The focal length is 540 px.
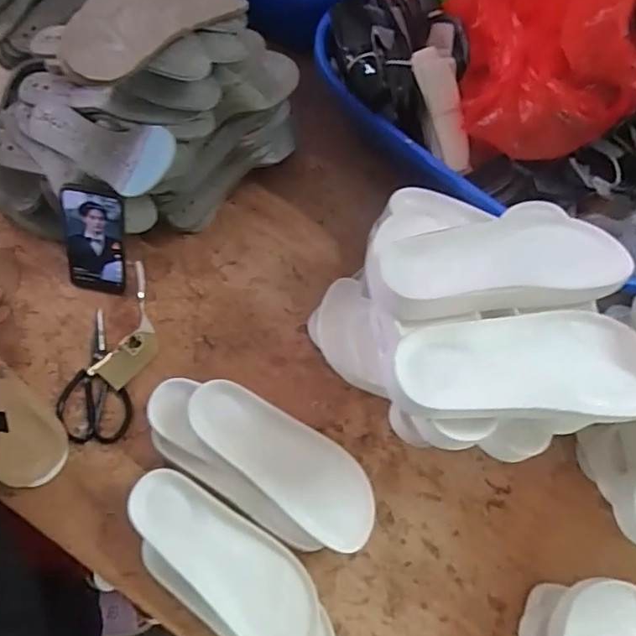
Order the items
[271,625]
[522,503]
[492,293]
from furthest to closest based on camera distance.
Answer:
[522,503], [271,625], [492,293]

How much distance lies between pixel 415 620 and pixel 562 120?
595 millimetres

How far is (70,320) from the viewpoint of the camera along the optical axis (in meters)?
0.701

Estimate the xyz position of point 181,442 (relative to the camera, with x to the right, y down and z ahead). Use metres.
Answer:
(-0.159, 0.142, 0.618)

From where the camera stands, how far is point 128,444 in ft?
2.153

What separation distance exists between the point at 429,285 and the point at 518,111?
0.919 feet

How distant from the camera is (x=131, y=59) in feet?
1.688

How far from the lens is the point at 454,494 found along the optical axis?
0.722 metres

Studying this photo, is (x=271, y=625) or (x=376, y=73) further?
(x=376, y=73)

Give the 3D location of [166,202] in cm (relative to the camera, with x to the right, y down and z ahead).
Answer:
(-20.5, -15.6, 70.0)

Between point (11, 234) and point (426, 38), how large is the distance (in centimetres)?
62.3

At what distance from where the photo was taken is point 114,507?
63.0 cm

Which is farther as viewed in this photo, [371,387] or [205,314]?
[205,314]

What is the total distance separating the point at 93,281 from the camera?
0.712 metres

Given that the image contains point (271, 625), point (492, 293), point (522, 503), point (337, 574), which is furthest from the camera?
point (522, 503)

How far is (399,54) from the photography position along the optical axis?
2.273 ft

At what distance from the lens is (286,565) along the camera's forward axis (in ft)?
1.971

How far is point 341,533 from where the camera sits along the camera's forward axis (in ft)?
1.976

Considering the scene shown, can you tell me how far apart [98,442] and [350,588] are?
0.342 metres

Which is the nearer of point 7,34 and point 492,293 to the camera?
point 492,293

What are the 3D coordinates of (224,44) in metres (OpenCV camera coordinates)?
(-0.108, -0.317, 0.594)

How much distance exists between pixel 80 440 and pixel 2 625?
0.729 feet
